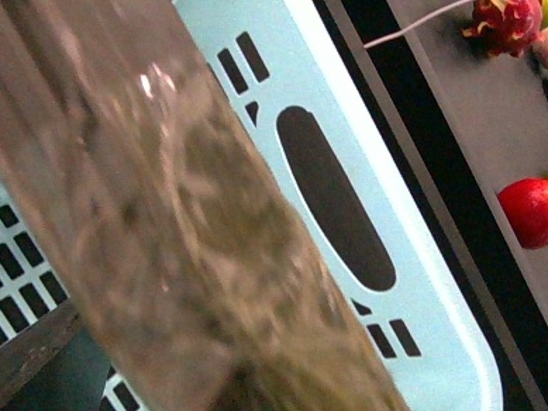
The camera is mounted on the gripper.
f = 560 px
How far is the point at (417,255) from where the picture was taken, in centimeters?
Close to 28.7 centimeters.
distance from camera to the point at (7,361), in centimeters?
I'd estimate 7.5 centimeters.
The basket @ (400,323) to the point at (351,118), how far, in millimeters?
roughly 119 millimeters
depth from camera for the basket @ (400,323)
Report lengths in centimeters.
That's 31.0 centimeters.
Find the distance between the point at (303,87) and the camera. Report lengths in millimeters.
That's 273 millimeters.
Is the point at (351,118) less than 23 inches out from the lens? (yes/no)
yes
